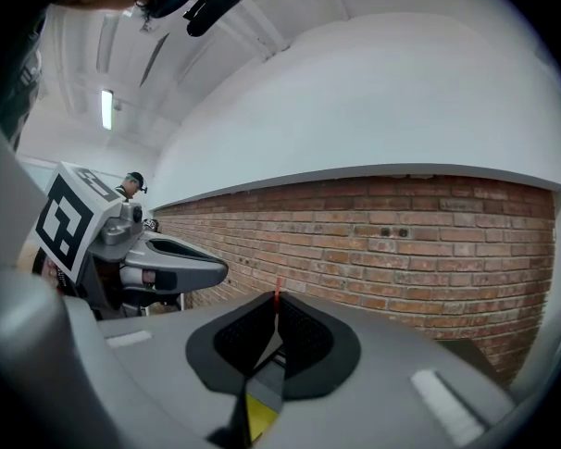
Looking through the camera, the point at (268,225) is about 30.4 in away.
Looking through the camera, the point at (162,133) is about 83.2 in away.
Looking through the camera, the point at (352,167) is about 17.4 in away.
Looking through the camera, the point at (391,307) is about 16.2 in away.
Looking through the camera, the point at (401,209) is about 17.3 in away.
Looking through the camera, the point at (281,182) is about 26.5 in away.
